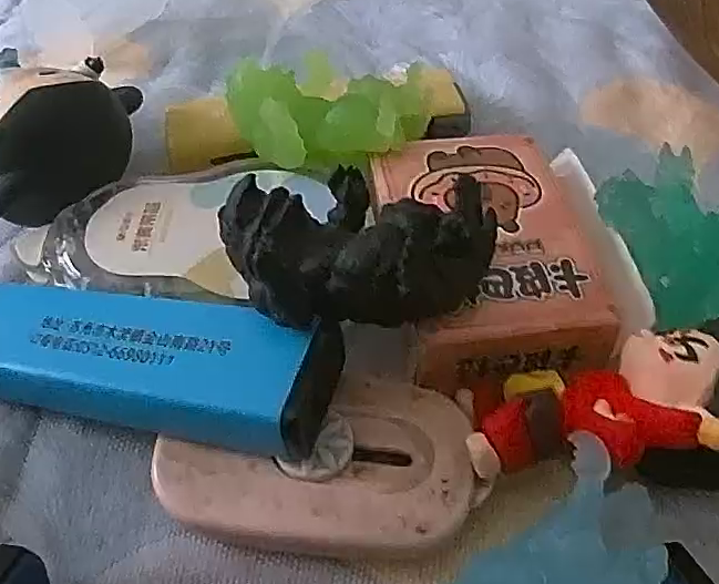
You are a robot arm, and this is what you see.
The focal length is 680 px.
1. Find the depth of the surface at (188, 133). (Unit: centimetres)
16.6 cm
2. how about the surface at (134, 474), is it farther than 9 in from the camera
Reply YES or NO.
NO
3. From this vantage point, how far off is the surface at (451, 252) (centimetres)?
11.4 cm
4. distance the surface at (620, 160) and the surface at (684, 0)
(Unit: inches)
2.0 in
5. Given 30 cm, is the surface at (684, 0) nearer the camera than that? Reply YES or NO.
YES
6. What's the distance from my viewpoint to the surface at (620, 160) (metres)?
0.181 m
